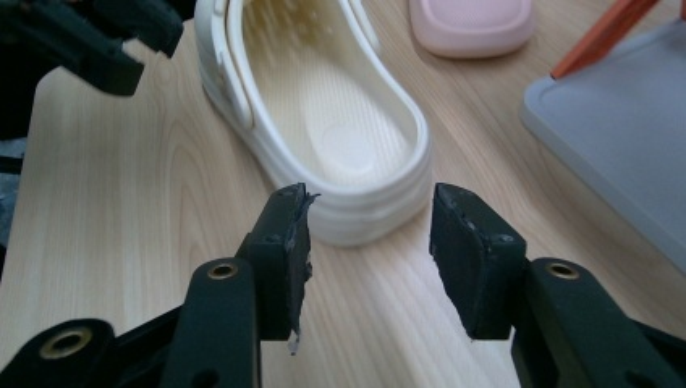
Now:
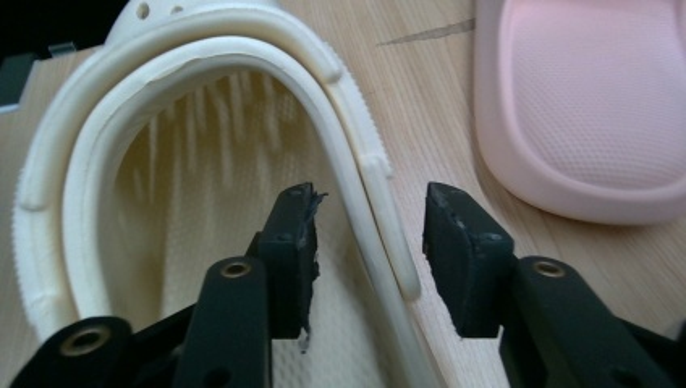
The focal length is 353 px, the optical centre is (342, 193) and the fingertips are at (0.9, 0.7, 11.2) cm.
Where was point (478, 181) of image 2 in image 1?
[417, 55]
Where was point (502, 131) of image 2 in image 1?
[421, 13]
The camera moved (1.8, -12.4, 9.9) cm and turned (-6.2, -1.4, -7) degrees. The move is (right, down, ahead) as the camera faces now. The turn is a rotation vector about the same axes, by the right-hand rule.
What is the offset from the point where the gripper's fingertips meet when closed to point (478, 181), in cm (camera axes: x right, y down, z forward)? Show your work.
Same point in image 1: (417, 55)
Lens distortion: small
Corrected for the turn = (417, 55) rotated by (6.2, 1.4, 7) degrees = (450, 19)
Disparity in y = 19 − 181 = -162 px
Pixels from centre = 19 − 193 = -174 px
Depth = (focal length × move down − pixels from centre × move ahead) ÷ disparity = (353 × (-12.4) − (-174) × 9.9) ÷ (-162) = (-4377.2 − (-1722.6)) ÷ (-162) = -2654.6 ÷ (-162) = 16.4 cm
Right of the camera = (x − centre x) × depth ÷ focal length = (478 − 342) × 16.4 ÷ 353 = 6.3 cm
Down from the camera = (y − centre y) × depth ÷ focal length = (181 − 193) × 16.4 ÷ 353 = -0.6 cm
From the fingertips = (right, down, depth) − fingertips = (6.3, -0.6, 16.4) − (0.9, 0.7, 11.2) = (5.4, -1.3, 5.2) cm
If I closed now, would that point be between the fingertips? no
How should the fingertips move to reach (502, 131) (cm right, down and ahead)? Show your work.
Same point in image 1: (421, 13)
Lens distortion: small
Corrected for the turn = (421, 13) rotated by (6.2, 1.4, 7) degrees = (461, -27)
Disparity in y = -27 − 131 = -158 px
Pixels from centre = -27 − 193 = -220 px
Depth = (focal length × move down − pixels from centre × move ahead) ÷ disparity = (353 × (-12.4) − (-220) × 9.9) ÷ (-158) = (-4377.2 − (-2178)) ÷ (-158) = -2199.2 ÷ (-158) = 13.9 cm
Right of the camera = (x − centre x) × depth ÷ focal length = (502 − 342) × 13.9 ÷ 353 = 6.3 cm
Down from the camera = (y − centre y) × depth ÷ focal length = (131 − 193) × 13.9 ÷ 353 = -2.4 cm
From the fingertips = (right, down, depth) − fingertips = (6.3, -2.4, 13.9) − (0.9, 0.7, 11.2) = (5.4, -3.1, 2.7) cm
If I closed now, would that point be between the fingertips? no
